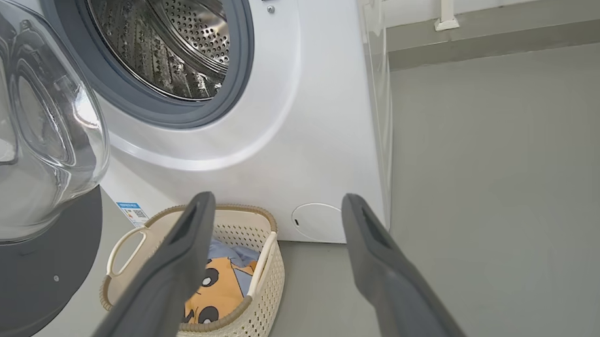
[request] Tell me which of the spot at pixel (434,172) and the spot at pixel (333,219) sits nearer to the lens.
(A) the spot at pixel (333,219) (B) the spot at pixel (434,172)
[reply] (A) the spot at pixel (333,219)
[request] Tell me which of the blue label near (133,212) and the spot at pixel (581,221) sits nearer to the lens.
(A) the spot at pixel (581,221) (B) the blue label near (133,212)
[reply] (A) the spot at pixel (581,221)
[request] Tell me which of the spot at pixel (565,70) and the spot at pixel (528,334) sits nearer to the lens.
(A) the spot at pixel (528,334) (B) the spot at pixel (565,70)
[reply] (A) the spot at pixel (528,334)
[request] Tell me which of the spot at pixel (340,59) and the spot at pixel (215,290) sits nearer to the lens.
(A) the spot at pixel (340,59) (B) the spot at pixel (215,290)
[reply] (A) the spot at pixel (340,59)
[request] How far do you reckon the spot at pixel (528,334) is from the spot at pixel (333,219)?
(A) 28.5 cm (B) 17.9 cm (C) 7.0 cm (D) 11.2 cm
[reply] (A) 28.5 cm
